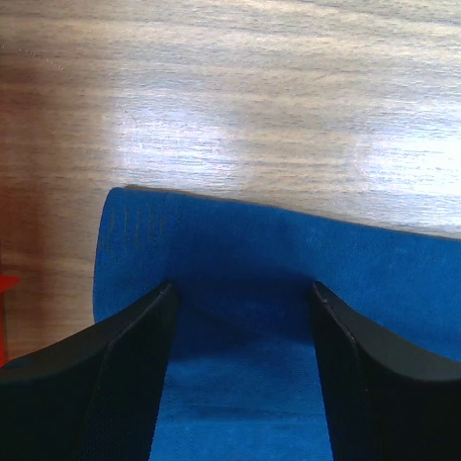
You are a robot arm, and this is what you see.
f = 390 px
Q: Range to the blue cloth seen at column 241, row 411? Write numbers in words.
A: Seventeen centimetres
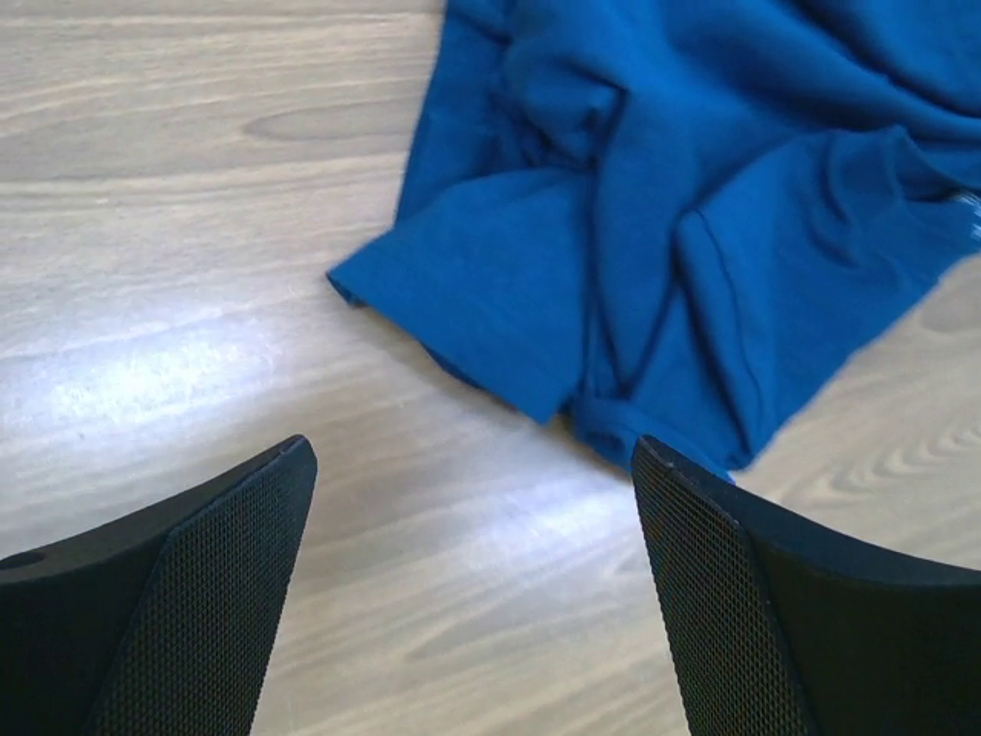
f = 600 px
Q: Range to the blue cloth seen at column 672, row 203? Write numbers in words.
A: Twenty-five centimetres
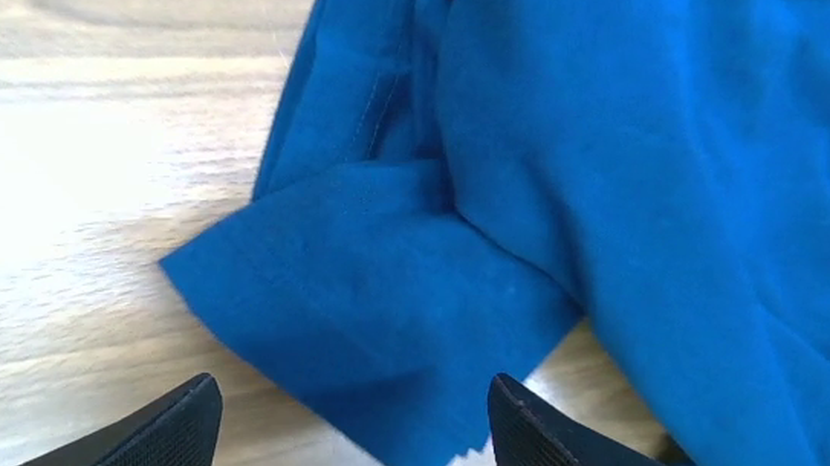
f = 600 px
Q: Range to the blue cloth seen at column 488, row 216? Write numbers in words.
A: Seventeen centimetres
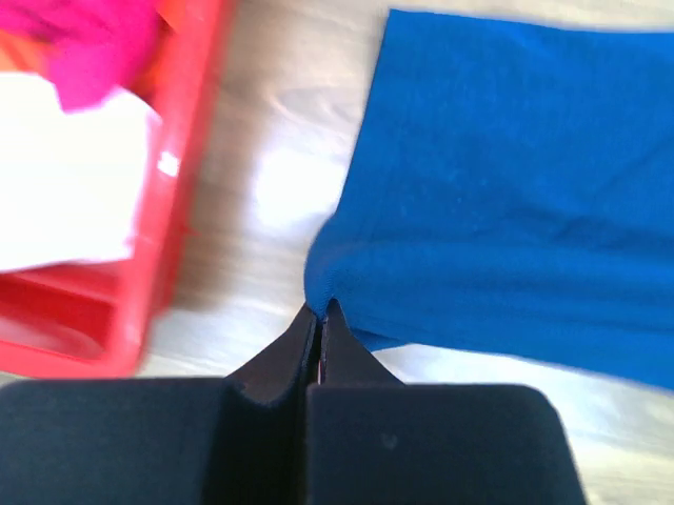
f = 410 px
Q: Range to the blue cloth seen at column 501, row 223? Write numbers in words.
A: Twenty-six centimetres
